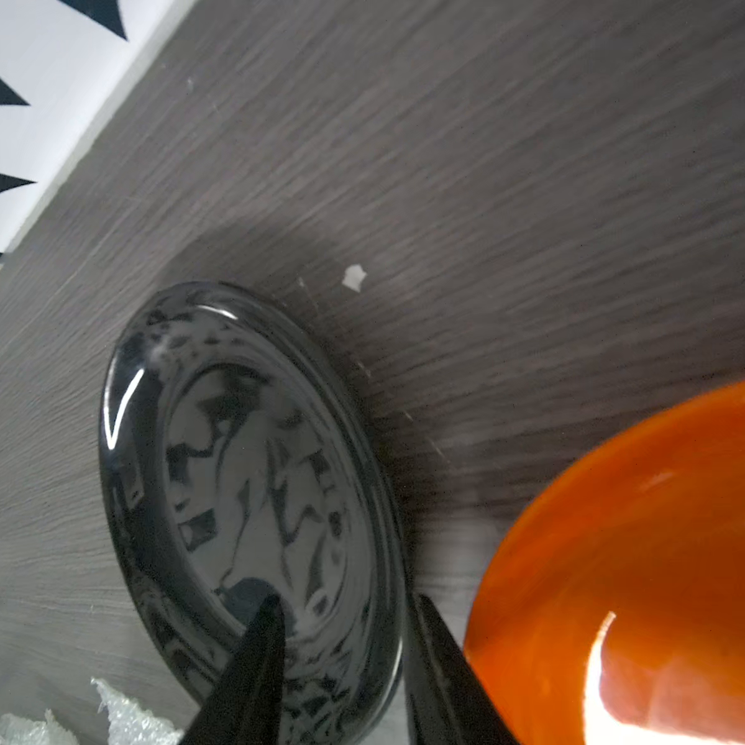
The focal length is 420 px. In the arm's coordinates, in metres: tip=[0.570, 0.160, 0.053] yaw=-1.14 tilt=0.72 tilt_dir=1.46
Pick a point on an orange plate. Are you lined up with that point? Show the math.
Orange plate: at (728, 586)
Going straight down, the gripper lands at: (432, 549)
Error right in the image ≈ 0.064 m
Error up in the image ≈ 0.019 m (measured in the arm's xy plane; from this camera angle, the point appears below the landing spot)
Image right, in the arm's axes = (cos(yaw), sin(yaw)) = (cos(-1.14), sin(-1.14)) = (0.418, -0.909)
Image up, in the arm's axes = (-sin(yaw), cos(yaw)) = (0.909, 0.418)
Move = error right × image right + error up × image up = 0.064 × (0.418, -0.909) + 0.019 × (0.909, 0.418) = (0.044, -0.050) m
Goal = tip + move = (0.570, 0.160) + (0.044, -0.050) = (0.614, 0.110) m
Distance to move = √(0.044² + (-0.050)²) = 0.067 m
Lined up (within 0.02 m)? 0.067 ≥ 0.02, so no
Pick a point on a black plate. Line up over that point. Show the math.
Black plate: at (251, 508)
Going straight down, the gripper lands at: (432, 549)
Error right in the image ≈ -0.062 m
Error up in the image ≈ 0.000 m
Image right, in the arm's axes = (cos(yaw), sin(yaw)) = (cos(-1.14), sin(-1.14)) = (0.418, -0.909)
Image up, in the arm's axes = (-sin(yaw), cos(yaw)) = (0.909, 0.418)
Move = error right × image right + error up × image up = -0.062 × (0.418, -0.909) + 0.000 × (0.909, 0.418) = (-0.026, 0.056) m
Goal = tip + move = (0.570, 0.160) + (-0.026, 0.056) = (0.544, 0.216) m
Distance to move = √((-0.026)² + 0.056²) = 0.062 m
Lined up before moving (within 0.02 m)? 0.062 ≥ 0.02, so no
